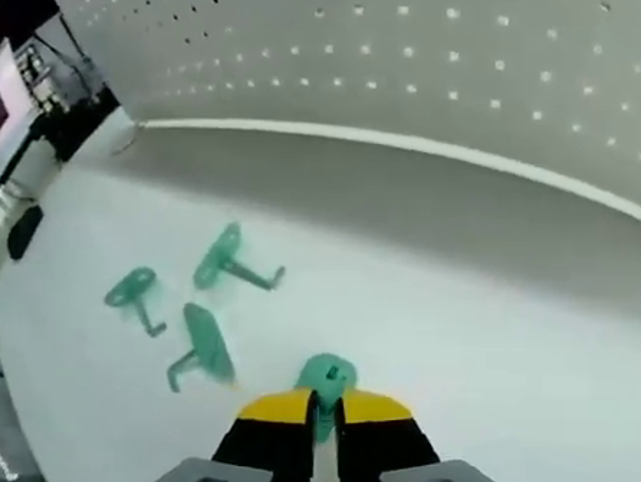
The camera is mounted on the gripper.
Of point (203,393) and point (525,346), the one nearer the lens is point (525,346).
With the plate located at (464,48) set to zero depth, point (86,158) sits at 26.3 cm.
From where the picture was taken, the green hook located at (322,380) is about 12.5 cm away.
